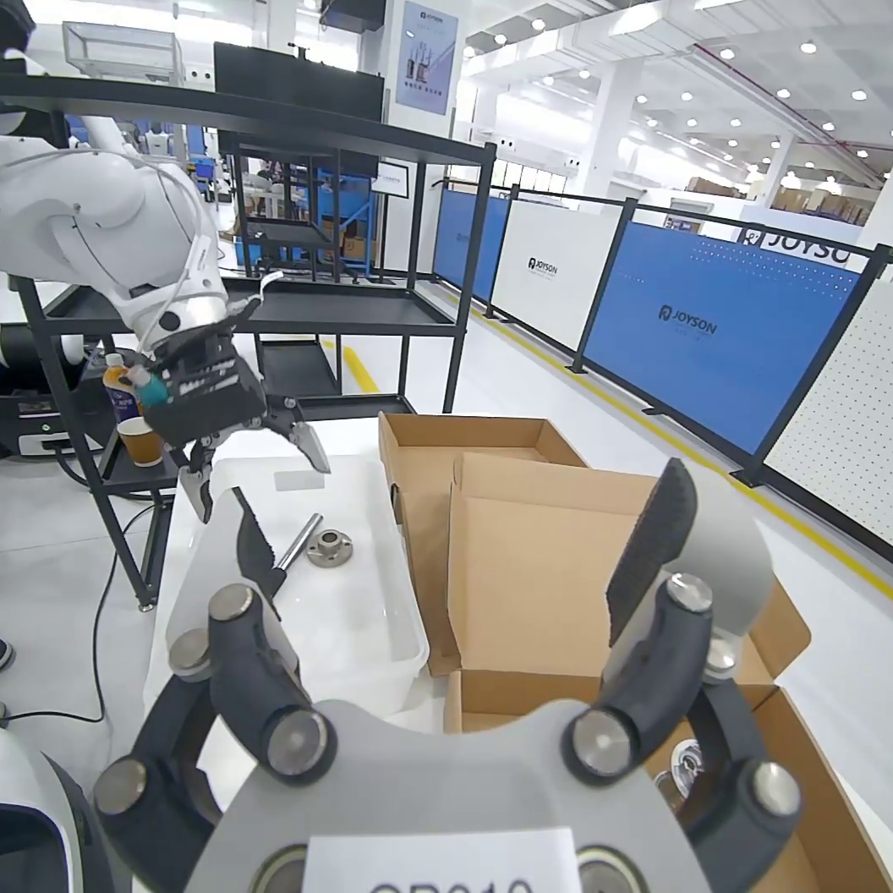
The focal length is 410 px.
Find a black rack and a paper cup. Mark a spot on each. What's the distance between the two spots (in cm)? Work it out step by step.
Black rack: at (316, 308), depth ~ 94.1 cm
Paper cup: at (139, 438), depth ~ 99.1 cm
Difference in the image plane ~ 55.2 cm
Depth difference = 99.1 - 94.1 = 5.0 cm
Total distance = sqrt(difference in the image plane**2 + depth difference**2) = sqrt(55.2**2 + 5.0**2) = 55.4 cm
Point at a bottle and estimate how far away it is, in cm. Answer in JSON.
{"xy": [121, 395], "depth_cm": 99.8}
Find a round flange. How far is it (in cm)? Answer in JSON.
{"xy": [331, 547], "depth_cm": 46.9}
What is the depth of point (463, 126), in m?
4.857
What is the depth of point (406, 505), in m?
0.488
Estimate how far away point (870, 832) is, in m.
0.299
